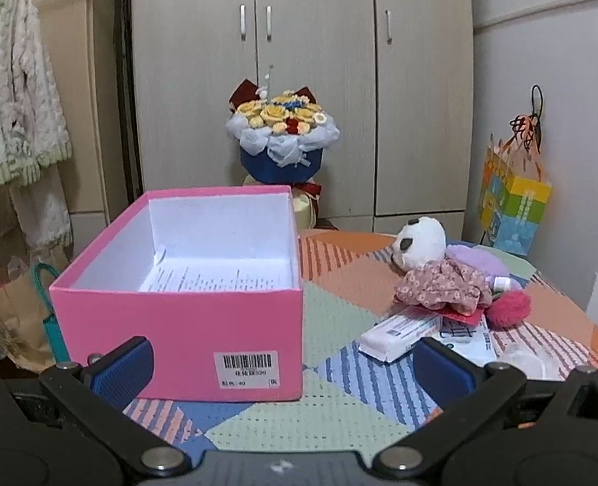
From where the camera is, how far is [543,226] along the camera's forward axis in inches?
35.85

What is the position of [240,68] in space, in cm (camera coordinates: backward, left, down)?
(-105.7, 16.1, -48.8)

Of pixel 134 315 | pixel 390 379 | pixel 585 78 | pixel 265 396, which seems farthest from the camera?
pixel 585 78

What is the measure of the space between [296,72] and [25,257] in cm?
100.5

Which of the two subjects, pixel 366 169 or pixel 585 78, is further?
pixel 366 169

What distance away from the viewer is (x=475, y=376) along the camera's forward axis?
0.096 metres

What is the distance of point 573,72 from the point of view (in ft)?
2.372

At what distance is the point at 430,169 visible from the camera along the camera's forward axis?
1258mm

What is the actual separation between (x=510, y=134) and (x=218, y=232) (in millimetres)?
926

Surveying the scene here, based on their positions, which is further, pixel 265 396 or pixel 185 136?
pixel 185 136

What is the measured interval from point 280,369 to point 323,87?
3.201 ft

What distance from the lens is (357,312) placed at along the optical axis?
466 mm

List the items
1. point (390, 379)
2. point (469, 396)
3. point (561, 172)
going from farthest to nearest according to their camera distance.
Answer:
point (561, 172), point (390, 379), point (469, 396)

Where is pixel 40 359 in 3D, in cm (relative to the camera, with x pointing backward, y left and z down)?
(-100.2, 77.0, 35.1)

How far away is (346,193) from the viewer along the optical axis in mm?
1242

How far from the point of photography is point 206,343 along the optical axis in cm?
29.6

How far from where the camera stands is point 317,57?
1.078 metres

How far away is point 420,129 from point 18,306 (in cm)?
131.7

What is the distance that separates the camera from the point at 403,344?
0.371m

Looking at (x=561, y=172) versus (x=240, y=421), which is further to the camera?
(x=561, y=172)

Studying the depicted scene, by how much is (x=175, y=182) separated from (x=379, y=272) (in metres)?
0.779

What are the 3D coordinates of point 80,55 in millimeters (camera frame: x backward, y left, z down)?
(-1041, 676, -591)

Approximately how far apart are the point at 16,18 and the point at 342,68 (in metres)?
0.975
